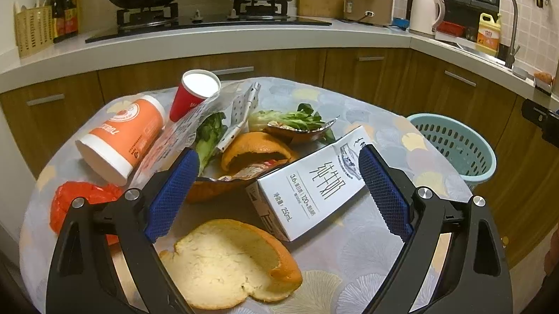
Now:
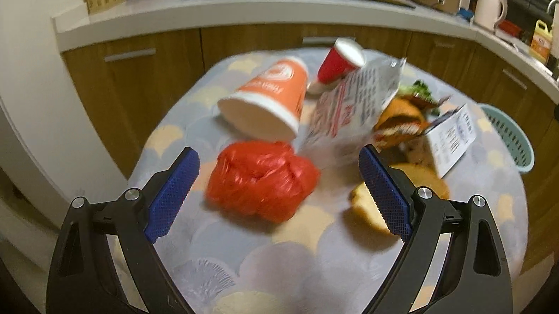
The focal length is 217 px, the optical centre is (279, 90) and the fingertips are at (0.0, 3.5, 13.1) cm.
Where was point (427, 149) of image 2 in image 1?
[262, 198]
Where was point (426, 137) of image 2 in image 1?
[258, 185]
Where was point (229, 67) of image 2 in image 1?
[108, 110]
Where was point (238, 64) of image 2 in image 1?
[117, 106]
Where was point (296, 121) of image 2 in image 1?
[127, 163]
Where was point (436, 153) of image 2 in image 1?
[279, 205]
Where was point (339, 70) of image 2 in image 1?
[186, 105]
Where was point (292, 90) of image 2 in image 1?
[131, 131]
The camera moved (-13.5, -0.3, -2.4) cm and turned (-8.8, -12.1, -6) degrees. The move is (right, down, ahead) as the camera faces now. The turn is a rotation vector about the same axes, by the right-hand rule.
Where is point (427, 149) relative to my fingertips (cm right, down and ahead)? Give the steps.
Same point in image 1: (262, 198)
Lens distortion: too large to triangulate
Depth ≈ 17.4 cm
Right of the camera ≈ 14.8 cm
Down from the camera ≈ 5.9 cm
From the fingertips = (right, down, depth) - fingertips = (14.8, 5.9, 17.4) - (0.0, 3.5, 13.1) = (14.8, 2.4, 4.3) cm
Between the fingers? no
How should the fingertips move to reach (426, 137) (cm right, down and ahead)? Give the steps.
Same point in image 1: (258, 185)
Lens distortion: too large to triangulate
Depth ≈ 17.6 cm
Right of the camera ≈ 14.6 cm
Down from the camera ≈ 4.7 cm
From the fingertips = (right, down, depth) - fingertips = (14.6, 4.7, 17.6) - (0.0, 3.5, 13.1) = (14.6, 1.2, 4.5) cm
Between the fingers? no
